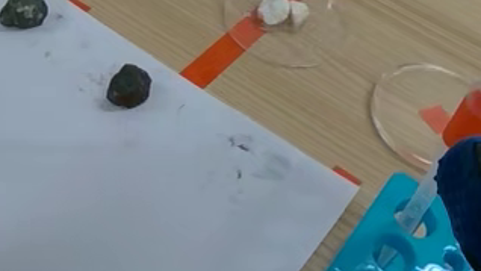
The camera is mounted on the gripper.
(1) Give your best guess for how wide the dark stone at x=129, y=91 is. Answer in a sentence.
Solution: To grasp the dark stone at x=129, y=91, the gripper must open about 0.9 inches.
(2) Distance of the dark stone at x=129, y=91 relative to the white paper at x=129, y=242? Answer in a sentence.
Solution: As the crow flies, the white paper at x=129, y=242 to the dark stone at x=129, y=91 is 3.7 inches.
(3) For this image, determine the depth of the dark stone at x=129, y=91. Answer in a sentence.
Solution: The dark stone at x=129, y=91 has a depth from the camera of 13.9 inches.
